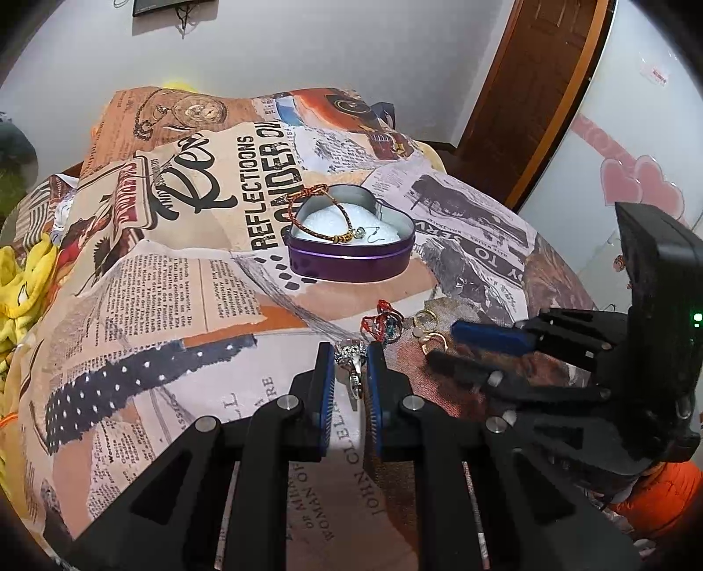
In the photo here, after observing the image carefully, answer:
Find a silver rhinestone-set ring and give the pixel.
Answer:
[351,358]

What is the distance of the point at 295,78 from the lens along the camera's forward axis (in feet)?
3.632

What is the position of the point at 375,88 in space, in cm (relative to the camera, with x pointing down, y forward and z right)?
(-121.1, 136.1, 14.6)

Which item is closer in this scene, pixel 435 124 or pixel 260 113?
pixel 260 113

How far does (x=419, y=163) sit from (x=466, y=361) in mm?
361

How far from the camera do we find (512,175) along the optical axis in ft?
5.217

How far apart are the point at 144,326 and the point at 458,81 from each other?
2.272 metres

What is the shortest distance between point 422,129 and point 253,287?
6.932 ft

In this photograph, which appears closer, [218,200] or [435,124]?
[218,200]

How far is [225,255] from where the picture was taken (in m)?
0.200

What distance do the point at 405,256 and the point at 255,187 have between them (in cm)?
18.6

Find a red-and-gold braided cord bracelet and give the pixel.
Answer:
(307, 211)

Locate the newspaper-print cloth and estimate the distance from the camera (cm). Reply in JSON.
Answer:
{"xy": [175, 307], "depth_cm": 13.6}

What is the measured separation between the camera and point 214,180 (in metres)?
0.264

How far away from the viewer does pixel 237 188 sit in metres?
0.267

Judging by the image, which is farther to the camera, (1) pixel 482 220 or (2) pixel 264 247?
(1) pixel 482 220

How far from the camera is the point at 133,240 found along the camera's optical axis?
161 mm

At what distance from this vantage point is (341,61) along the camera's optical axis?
3.668 feet

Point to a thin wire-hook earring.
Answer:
[373, 234]

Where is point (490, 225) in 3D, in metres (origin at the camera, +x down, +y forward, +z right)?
(-0.070, 0.295, 0.169)

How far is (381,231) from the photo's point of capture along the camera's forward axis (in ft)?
0.740

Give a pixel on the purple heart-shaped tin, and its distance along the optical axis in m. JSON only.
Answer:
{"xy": [351, 259], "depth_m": 0.193}
